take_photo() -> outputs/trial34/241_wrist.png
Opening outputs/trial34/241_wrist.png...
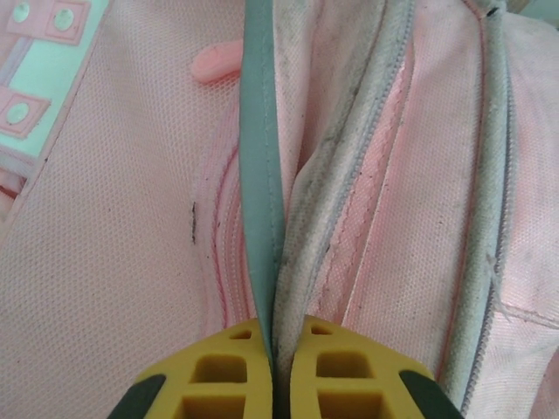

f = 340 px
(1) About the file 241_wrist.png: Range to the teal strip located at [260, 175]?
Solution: 3 in.
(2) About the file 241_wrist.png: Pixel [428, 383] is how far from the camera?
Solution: 2 in.
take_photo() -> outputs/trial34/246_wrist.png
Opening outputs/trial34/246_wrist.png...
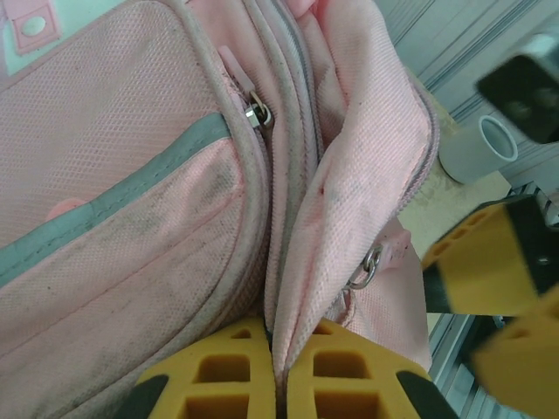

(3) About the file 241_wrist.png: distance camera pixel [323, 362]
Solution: 3 in.
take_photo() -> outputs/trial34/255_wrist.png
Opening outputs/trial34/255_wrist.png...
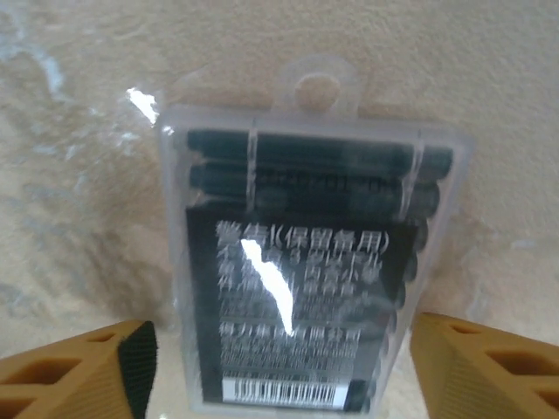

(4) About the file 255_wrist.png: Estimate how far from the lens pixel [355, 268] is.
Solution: 3 in.
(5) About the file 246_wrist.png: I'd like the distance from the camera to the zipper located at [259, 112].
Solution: 4 in.
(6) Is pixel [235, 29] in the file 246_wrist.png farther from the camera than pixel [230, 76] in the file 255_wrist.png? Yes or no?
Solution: Yes.
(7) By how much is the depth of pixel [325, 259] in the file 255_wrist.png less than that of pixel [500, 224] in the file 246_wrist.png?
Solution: 4 in.
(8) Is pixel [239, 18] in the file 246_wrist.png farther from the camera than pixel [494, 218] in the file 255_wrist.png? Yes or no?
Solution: Yes.
